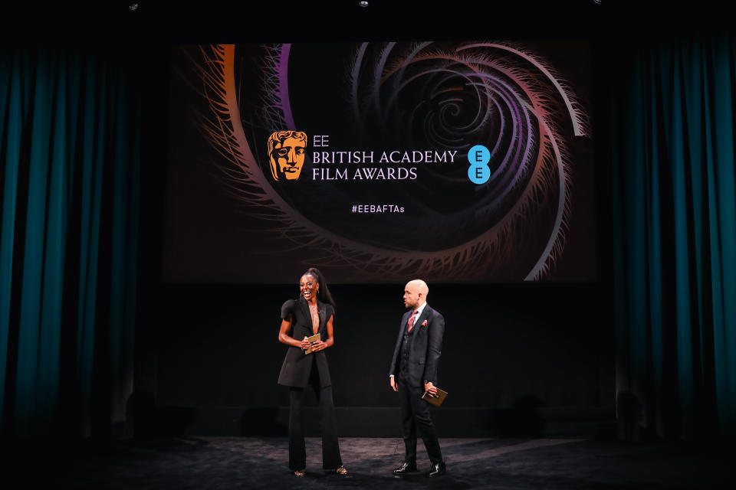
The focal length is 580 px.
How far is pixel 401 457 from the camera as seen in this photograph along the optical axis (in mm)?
4543

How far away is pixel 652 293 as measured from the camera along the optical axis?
5.23 metres

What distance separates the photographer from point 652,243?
5.28 meters

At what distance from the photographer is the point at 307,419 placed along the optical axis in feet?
17.7

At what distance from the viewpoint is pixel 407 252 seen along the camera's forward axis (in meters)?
5.27

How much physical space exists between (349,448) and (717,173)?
4.09 meters

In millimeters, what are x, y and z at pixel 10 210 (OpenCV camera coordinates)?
(-3207, -313, 5203)

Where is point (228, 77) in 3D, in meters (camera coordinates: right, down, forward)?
(-1.32, -1.59, 5.50)

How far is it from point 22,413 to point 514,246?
4.57m

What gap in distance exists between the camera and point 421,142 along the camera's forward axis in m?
5.38

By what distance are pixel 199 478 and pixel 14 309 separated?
2.61 meters

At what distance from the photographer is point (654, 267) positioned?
5.23 meters

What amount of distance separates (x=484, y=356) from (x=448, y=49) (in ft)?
9.55

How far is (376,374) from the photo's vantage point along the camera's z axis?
548 centimetres

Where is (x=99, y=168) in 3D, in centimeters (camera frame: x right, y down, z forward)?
(-252, -72, 545)

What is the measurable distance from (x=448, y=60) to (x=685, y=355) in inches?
134

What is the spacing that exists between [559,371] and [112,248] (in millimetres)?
4336

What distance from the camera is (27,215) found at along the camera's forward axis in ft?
17.3
